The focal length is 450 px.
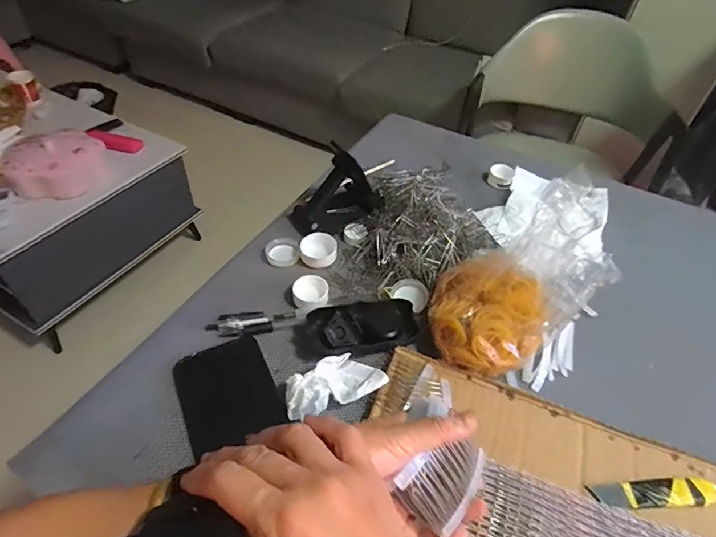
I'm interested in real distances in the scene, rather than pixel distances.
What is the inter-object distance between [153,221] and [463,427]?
47.60 inches

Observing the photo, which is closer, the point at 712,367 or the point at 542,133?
the point at 712,367

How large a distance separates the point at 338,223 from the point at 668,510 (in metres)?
0.44

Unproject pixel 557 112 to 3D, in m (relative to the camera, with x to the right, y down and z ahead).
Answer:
(0.653, -0.512, 1.478)

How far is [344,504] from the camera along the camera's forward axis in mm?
208

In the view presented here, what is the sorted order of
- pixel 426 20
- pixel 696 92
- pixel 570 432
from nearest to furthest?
pixel 570 432, pixel 696 92, pixel 426 20

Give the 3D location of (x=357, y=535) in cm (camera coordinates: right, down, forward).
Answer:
(0.0, 11.8, 20.0)

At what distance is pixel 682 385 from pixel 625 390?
0.218 feet

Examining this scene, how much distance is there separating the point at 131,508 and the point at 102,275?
1.15 m

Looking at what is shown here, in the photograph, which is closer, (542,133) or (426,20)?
(542,133)

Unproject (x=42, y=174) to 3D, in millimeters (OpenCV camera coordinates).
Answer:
(-766, -228, 1098)

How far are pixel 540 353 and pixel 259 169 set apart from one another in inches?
74.28

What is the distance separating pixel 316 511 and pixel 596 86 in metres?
1.53

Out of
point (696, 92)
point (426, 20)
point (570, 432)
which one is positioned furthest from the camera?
point (426, 20)

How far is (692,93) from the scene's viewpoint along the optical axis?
1.40 metres

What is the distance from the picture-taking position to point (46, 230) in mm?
1058

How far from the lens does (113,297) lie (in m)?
1.52

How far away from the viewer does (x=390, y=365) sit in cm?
43.5

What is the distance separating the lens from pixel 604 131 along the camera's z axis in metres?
1.61

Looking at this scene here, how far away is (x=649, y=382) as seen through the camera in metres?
0.60

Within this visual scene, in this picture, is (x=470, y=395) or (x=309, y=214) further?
(x=309, y=214)

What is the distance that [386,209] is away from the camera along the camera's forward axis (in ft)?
1.85

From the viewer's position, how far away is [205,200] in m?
1.90
